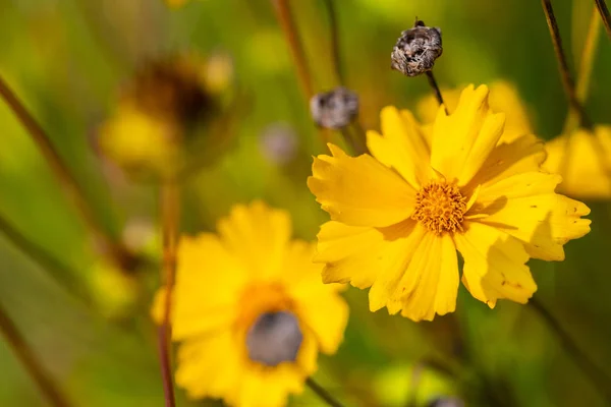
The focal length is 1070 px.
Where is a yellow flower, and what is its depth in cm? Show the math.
Position in the image: (442, 212)
Opposite edges: (322, 226), (582, 204)
Size in pixels = sqrt((582 - 322)^2 + (226 - 204)^2) = 261 px
Real size: about 4.6 cm
Depth = focal length * real size / size in pixels = 1070 * 4.6 / 261 = 18.9 cm
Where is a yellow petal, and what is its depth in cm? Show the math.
Position in the image: (534, 214)
Opposite edges: (481, 191), (584, 234)
Size in pixels = sqrt((584 - 481)^2 + (234 - 191)^2) = 112 px
Real size: about 1.9 cm
Depth = focal length * real size / size in pixels = 1070 * 1.9 / 112 = 18.2 cm
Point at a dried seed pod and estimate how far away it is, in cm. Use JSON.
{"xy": [417, 50], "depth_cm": 18.4}
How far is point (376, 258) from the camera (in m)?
0.190
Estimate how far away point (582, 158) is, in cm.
22.8
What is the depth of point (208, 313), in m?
0.243
